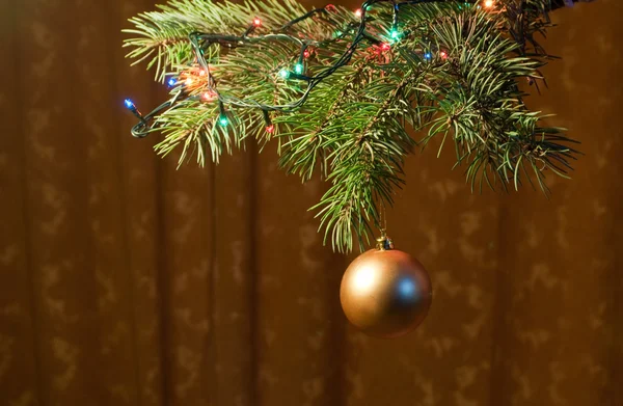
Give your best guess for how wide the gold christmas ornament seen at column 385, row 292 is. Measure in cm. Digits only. 6
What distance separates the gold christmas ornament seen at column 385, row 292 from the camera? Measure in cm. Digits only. 57
